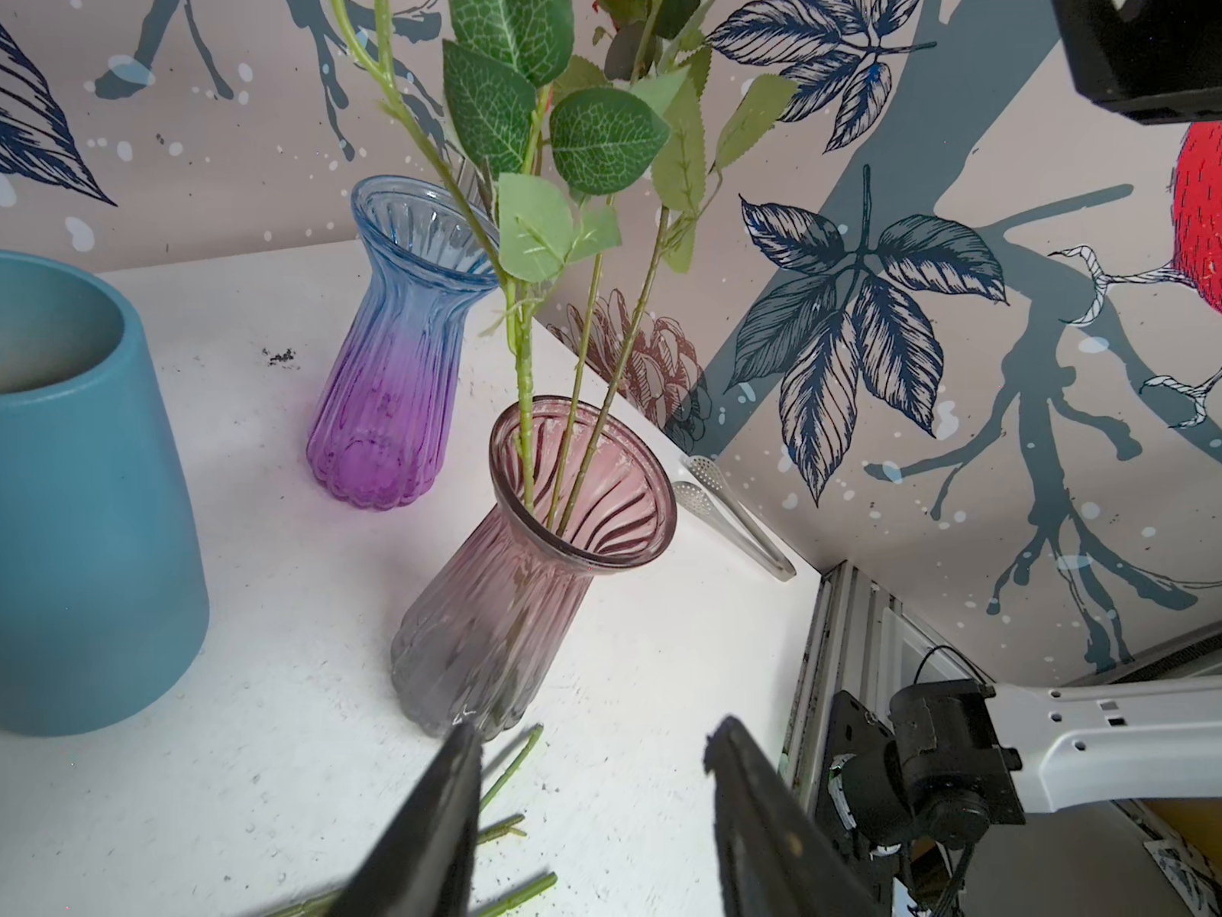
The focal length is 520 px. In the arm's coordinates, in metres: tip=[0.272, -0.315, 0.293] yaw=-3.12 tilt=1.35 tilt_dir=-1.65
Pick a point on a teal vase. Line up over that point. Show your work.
Teal vase: pixel (16, 491)
Going straight down, the gripper lands: below the image
Gap right in the image ≈ -0.155 m
Gap up in the image ≈ 0.077 m
Image right, in the arm's axes = (cos(yaw), sin(yaw)) = (cos(-3.12), sin(-3.12)) = (-1.000, -0.022)
Image up, in the arm's axes = (-sin(yaw), cos(yaw)) = (0.022, -1.000)
Move = gap right * image right + gap up * image up = -0.155 * (-1.000, -0.022) + 0.077 * (0.022, -1.000) = (0.157, -0.074) m
Target = tip + move = (0.272, -0.315) + (0.157, -0.074) = (0.429, -0.389) m
Length of the move = sqrt(0.157^2 + (-0.074)^2) = 0.174 m
Lined up already (within 0.02 m)? 0.174 >= 0.02, so no
